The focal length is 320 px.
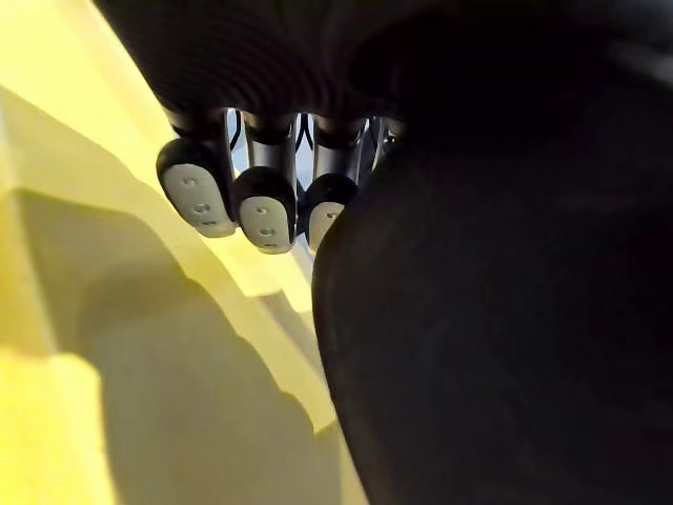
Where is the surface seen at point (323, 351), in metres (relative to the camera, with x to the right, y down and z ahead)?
(-0.005, 0.022, 0.081)

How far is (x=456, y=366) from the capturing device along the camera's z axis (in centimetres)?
6.0

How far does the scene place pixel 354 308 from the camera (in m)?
0.077

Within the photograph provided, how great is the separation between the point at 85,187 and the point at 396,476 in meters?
0.146

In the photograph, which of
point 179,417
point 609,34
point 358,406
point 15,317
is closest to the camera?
point 609,34

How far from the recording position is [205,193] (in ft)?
0.369

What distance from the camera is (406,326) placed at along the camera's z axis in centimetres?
6.8

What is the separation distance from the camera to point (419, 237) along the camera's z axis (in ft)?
0.222

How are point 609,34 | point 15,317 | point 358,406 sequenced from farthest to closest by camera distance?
point 15,317, point 358,406, point 609,34

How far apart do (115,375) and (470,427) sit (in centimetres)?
11.6

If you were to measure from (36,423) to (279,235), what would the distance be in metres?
0.092

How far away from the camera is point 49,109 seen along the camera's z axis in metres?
0.124

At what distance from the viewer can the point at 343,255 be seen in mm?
80

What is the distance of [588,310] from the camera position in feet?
0.165

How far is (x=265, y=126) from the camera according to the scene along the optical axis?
0.100 meters

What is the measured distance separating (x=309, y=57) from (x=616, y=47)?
53 millimetres

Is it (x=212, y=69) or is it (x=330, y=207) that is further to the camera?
(x=330, y=207)

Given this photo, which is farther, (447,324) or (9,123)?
(9,123)

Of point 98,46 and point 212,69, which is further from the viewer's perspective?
point 98,46

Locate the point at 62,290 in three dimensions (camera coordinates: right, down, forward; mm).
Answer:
(-94, 9, 106)

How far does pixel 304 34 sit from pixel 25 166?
0.113 m

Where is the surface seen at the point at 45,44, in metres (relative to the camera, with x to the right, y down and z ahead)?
(-0.122, -0.090, 0.128)

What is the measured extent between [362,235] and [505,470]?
0.173 ft
